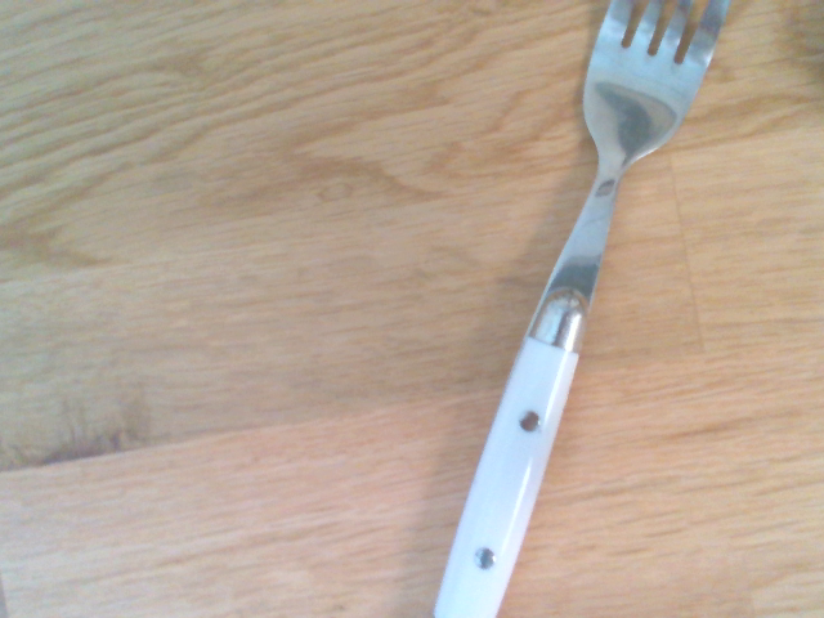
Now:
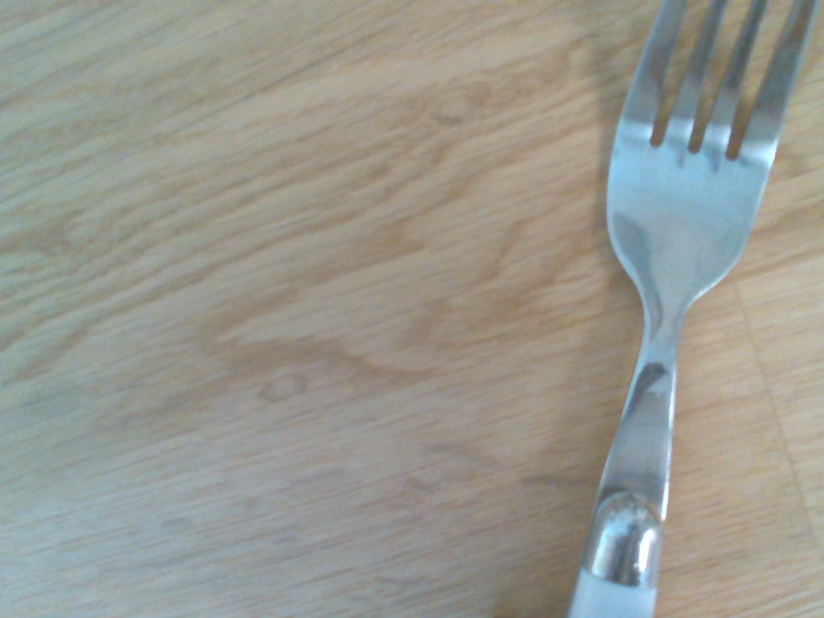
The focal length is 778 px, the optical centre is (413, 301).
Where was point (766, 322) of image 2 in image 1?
[688, 185]
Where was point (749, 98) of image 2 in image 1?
[695, 20]
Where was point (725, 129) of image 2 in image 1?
[675, 40]
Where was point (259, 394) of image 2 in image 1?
[318, 194]
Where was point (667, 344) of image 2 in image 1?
[611, 189]
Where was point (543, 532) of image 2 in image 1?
[506, 318]
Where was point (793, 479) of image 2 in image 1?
[691, 301]
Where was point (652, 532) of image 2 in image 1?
[580, 315]
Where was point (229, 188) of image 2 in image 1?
[318, 44]
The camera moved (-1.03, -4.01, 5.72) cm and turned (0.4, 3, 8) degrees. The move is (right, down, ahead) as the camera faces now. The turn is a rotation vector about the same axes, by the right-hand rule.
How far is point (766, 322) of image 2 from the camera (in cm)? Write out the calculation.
Match in image 1: (688, 185)
Lens distortion: small
Corrected for the turn = (688, 185) rotated by (-0.4, -3, -8) degrees = (625, 159)
Shift in y = 159 - 322 = -163 px
Pixels from centre = 159 - 301 = -142 px
Depth = (focal length · move down - pixels from centre · move ahead) / shift = (778 · (-4.01) - (-142) · 5.72) / (-163) = (-3119.78 - (-812.24)) / (-163) = -2307.54 / (-163) = 14.2 cm
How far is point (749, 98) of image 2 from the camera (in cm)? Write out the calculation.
Match in image 1: (695, 20)
Lens distortion: small
Corrected for the turn = (695, 20) rotated by (-0.4, -3, -8) degrees = (609, -2)
Shift in x = 609 - 749 = -140 px
Pixels from centre = 609 - 413 = 196 px
Depth = (focal length · move right - pixels from centre · move ahead) / shift = (778 · (-1.03) - 196 · 5.72) / (-140) = (-801.34 - 1121.12) / (-140) = -1922.46 / (-140) = 13.7 cm
